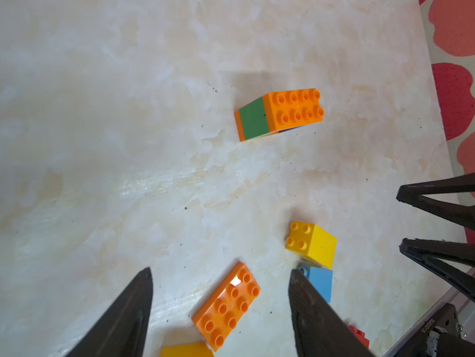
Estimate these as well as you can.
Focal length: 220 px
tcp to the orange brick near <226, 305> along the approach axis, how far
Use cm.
5.6 centimetres forward.

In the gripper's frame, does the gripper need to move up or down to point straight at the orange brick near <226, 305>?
In gripper coordinates, the vertical direction toward the orange brick near <226, 305> is down.

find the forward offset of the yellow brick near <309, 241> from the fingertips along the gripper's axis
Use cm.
10.5 centimetres more.

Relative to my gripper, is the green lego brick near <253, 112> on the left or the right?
Pretty sure it's right.

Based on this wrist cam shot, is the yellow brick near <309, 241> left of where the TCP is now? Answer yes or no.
no

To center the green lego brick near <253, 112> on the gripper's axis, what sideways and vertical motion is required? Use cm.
The gripper should go 3.1 centimetres right and 2.1 centimetres up.

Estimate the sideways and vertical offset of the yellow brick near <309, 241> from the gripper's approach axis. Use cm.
To center the yellow brick near <309, 241> on the tool axis, the gripper moves 9.1 centimetres right and 9.5 centimetres down.

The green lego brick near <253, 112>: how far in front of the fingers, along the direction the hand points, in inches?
Still 5.8 inches.

